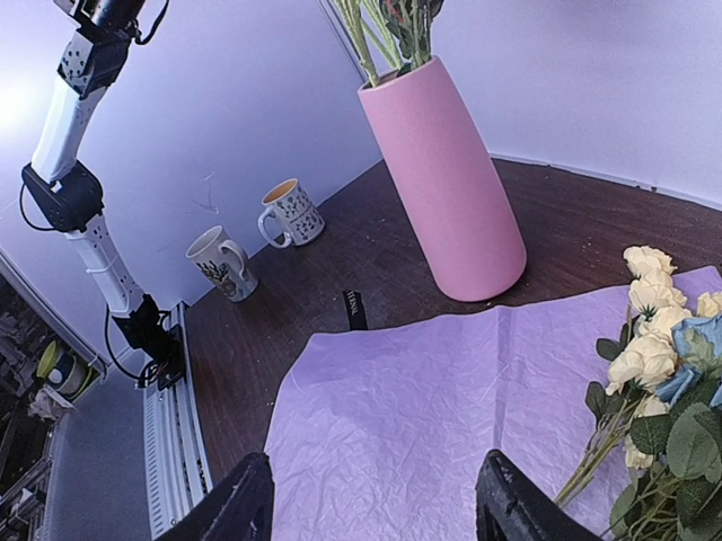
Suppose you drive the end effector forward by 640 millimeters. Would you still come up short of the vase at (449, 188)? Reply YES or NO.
NO
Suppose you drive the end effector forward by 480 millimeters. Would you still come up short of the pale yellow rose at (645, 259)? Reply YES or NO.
NO
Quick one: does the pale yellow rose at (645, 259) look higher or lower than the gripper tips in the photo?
higher
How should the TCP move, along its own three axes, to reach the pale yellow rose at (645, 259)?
282 millimeters right; 33 millimeters down; 234 millimeters forward
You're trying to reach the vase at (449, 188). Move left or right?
right
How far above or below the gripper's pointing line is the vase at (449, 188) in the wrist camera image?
14 millimeters up
